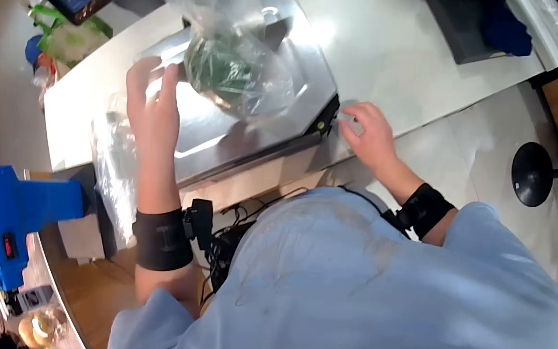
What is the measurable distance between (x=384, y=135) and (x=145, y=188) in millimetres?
375

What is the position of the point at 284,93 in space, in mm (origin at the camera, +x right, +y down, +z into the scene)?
(7, -114, 402)

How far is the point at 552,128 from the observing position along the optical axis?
1226mm

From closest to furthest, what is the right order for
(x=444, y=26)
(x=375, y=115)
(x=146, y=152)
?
1. (x=146, y=152)
2. (x=375, y=115)
3. (x=444, y=26)

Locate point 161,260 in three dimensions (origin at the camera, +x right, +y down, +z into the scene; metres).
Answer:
(-0.153, 0.111, 0.346)

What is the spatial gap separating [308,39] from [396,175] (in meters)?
0.44

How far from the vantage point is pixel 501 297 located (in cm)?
17.2

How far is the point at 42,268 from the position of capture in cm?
61.7

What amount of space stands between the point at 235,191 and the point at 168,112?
33.2cm

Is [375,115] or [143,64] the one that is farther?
[375,115]

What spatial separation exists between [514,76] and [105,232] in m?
1.16

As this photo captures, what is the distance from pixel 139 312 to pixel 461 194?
4.991 feet

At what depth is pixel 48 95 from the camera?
75.6 centimetres

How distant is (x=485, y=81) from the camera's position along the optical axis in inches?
22.25

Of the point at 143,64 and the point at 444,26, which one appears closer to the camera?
the point at 143,64

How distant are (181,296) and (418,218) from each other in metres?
0.38

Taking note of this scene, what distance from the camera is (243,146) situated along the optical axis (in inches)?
19.31

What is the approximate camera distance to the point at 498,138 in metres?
1.25

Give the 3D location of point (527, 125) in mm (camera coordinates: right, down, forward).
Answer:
(1436, -281, 1218)

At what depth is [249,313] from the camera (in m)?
0.24

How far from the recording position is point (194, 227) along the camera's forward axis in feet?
1.25

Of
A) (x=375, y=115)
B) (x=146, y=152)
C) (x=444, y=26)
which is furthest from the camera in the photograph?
(x=444, y=26)
